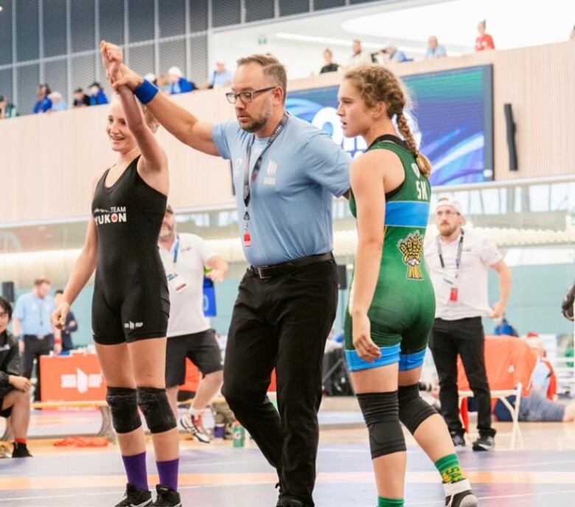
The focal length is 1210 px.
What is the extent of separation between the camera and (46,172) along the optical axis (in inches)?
948

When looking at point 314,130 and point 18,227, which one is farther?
point 18,227

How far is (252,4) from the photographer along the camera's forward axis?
86.3 ft

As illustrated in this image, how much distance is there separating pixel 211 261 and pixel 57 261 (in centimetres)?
1502

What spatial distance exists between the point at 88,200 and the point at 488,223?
8420 millimetres

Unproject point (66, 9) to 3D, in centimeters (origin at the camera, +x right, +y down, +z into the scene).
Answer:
(-537, -593, 2953)

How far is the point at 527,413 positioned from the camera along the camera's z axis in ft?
48.8

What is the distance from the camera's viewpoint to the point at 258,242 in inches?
194

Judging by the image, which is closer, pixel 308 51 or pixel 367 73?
pixel 367 73

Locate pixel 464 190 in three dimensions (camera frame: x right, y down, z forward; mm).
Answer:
(2746, -980, 18875)

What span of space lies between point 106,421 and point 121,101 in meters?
7.56

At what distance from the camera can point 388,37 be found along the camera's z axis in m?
27.4

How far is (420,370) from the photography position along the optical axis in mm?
4727

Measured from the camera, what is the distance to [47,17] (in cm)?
2997

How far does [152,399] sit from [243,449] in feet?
16.8

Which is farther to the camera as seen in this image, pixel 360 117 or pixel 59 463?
pixel 59 463

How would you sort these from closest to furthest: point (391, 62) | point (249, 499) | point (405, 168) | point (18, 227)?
point (405, 168), point (249, 499), point (391, 62), point (18, 227)

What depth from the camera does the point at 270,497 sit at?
598cm

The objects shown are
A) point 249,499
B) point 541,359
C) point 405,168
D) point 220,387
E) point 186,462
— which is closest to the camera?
point 405,168

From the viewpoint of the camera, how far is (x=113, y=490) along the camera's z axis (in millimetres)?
6680

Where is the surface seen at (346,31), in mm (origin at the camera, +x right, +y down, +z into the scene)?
(1311, -4911, 26812)

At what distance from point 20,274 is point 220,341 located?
6.91 meters

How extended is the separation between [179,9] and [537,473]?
860 inches
